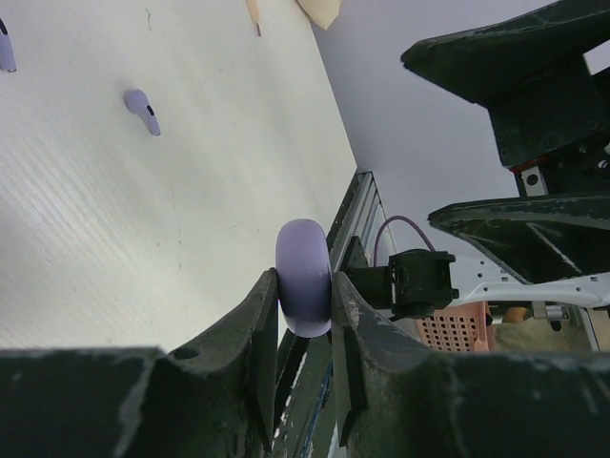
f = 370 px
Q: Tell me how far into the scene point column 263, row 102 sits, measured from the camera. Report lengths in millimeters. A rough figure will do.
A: roughly 419 mm
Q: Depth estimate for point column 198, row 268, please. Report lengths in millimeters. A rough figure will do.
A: roughly 292 mm
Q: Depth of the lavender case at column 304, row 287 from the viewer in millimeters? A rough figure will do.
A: roughly 134 mm
